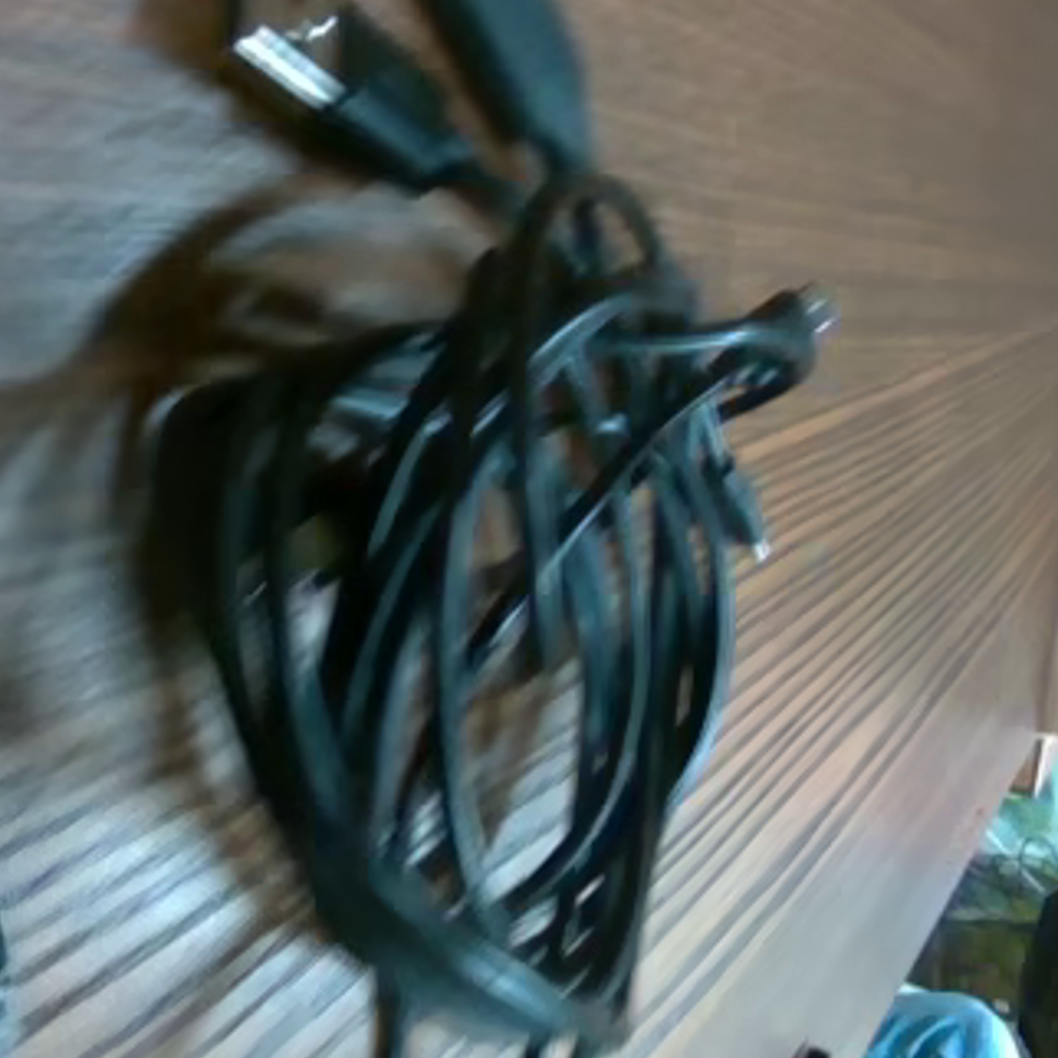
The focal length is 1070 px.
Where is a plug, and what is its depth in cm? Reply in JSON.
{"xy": [323, 64], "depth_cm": 10.6}
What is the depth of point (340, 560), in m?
0.116
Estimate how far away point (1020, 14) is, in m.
0.335
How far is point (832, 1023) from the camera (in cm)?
37.7
